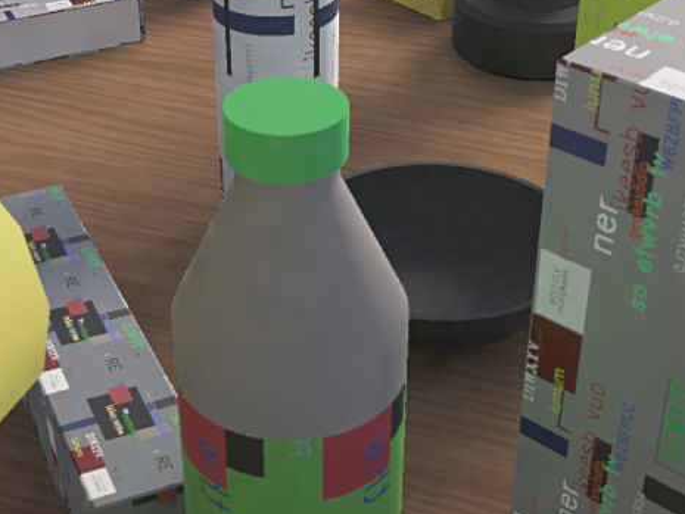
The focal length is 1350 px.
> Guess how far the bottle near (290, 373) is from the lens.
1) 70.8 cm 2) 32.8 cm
2) 32.8 cm
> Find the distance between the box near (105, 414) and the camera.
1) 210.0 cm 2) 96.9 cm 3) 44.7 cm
3) 44.7 cm
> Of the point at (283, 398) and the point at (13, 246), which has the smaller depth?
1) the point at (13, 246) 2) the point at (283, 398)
1) the point at (13, 246)
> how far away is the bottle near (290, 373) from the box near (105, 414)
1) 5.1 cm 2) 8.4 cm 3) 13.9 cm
3) 13.9 cm
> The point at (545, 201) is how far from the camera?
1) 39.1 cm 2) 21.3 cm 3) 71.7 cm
1) 39.1 cm
